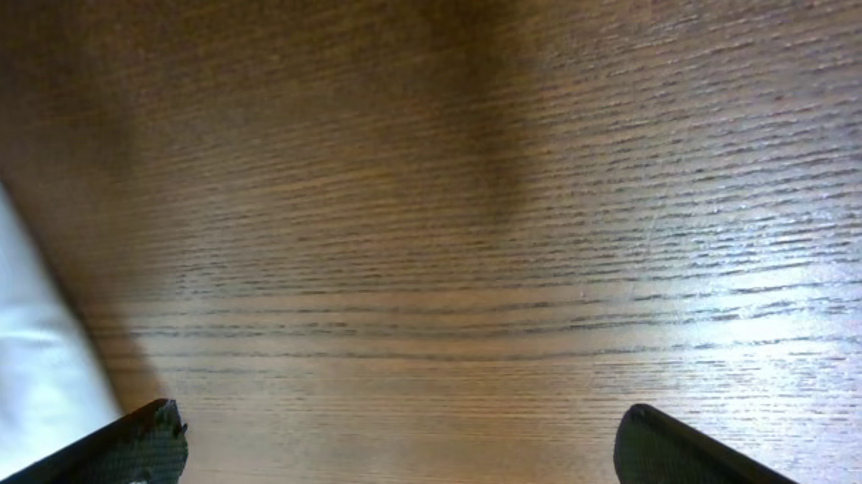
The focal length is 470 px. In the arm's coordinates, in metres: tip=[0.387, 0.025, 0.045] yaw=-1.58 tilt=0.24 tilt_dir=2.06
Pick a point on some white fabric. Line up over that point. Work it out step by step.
White fabric: pixel (30, 400)
Spot straight below the gripper: (438, 280)
Offset right in the picture: about -0.191 m
Offset up in the picture: about -0.095 m
Picture right, in the arm's axes = (cos(yaw), sin(yaw)) = (cos(-1.58), sin(-1.58)) = (-0.009, -1.000)
Picture up, in the arm's axes = (-sin(yaw), cos(yaw)) = (1.000, -0.009)
Move = offset right * picture right + offset up * picture up = -0.191 * (-0.009, -1.000) + (-0.095) * (1.000, -0.009) = (-0.093, 0.192) m
Goal = tip + move = (0.387, 0.025) + (-0.093, 0.192) = (0.294, 0.217) m
Distance to move = sqrt((-0.093)^2 + 0.192^2) = 0.213 m
Lined up already (within 0.02 m)? 0.213 >= 0.02, so no
